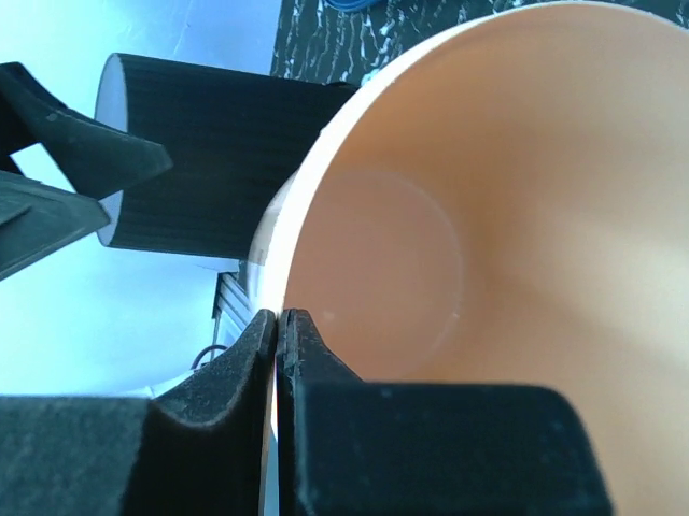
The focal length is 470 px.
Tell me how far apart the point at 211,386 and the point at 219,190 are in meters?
0.377

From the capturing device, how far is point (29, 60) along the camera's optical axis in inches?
23.02

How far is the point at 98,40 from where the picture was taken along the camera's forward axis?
2.043ft

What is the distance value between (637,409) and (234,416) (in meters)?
0.209

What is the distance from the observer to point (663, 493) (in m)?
0.200

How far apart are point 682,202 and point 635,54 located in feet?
0.221

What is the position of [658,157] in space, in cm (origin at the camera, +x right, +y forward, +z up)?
(12.6, 19.9, 4.1)

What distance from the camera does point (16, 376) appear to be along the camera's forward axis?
72.2 cm

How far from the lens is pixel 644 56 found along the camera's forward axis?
0.566 ft

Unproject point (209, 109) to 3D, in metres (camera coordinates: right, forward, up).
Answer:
(-0.125, 0.423, 0.138)

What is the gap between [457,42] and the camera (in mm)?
162

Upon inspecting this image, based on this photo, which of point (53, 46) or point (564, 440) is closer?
point (564, 440)

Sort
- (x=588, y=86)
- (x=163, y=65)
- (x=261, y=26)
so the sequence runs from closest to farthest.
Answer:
(x=588, y=86)
(x=163, y=65)
(x=261, y=26)

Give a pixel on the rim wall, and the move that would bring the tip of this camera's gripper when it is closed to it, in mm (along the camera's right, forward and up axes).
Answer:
(282, 258), offset (1, -2, 18)

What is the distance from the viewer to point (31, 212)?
208mm

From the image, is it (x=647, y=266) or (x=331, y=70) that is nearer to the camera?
(x=647, y=266)

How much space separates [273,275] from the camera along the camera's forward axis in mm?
147
